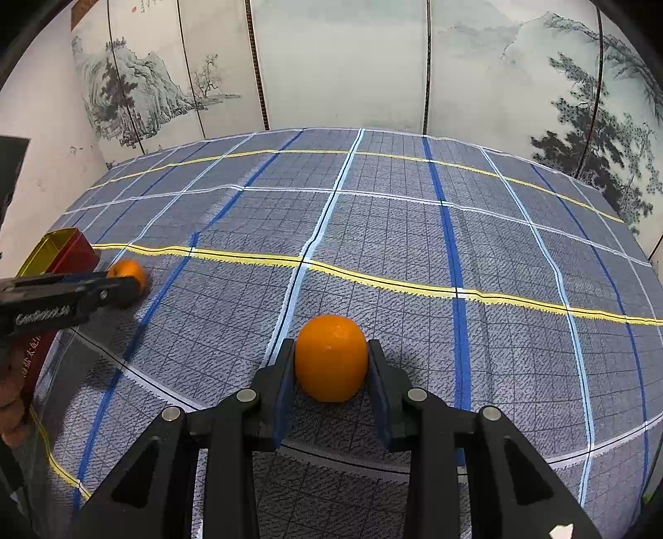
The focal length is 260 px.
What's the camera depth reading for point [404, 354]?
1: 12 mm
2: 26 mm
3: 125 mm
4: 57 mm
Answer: 3
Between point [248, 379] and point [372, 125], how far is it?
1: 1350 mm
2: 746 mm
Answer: 2
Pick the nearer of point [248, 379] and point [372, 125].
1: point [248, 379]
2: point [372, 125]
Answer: 1
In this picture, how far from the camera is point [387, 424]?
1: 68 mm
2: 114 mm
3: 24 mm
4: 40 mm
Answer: 1
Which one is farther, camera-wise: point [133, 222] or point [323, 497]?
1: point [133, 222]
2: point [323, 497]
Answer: 1
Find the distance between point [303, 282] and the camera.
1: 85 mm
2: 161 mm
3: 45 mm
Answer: 2
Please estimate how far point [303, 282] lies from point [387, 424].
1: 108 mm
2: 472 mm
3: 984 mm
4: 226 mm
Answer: 1
